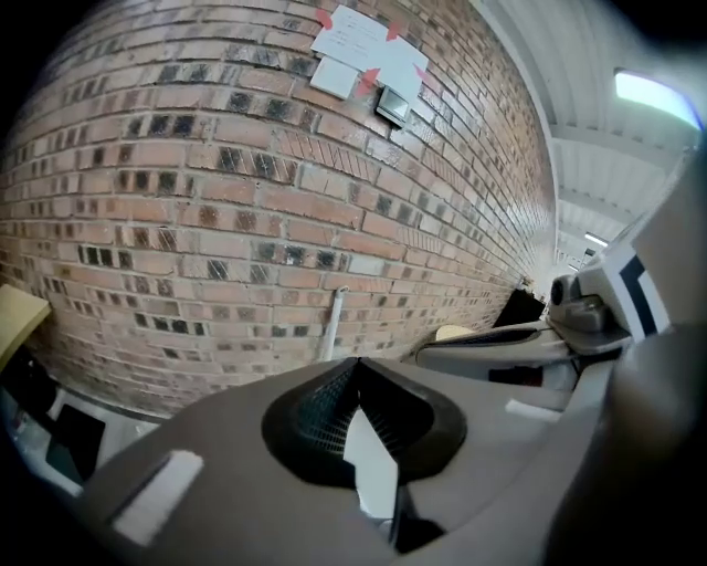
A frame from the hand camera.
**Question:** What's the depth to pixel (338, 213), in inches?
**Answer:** ~15.0 inches.

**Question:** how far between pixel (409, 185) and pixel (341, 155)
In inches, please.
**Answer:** ~8.2 inches.

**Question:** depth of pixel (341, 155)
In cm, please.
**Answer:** ~31.9 centimeters.

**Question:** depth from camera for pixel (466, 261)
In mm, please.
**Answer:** ~731 millimeters.

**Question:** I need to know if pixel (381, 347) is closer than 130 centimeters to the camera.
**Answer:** Yes.

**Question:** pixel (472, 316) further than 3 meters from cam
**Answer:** No.

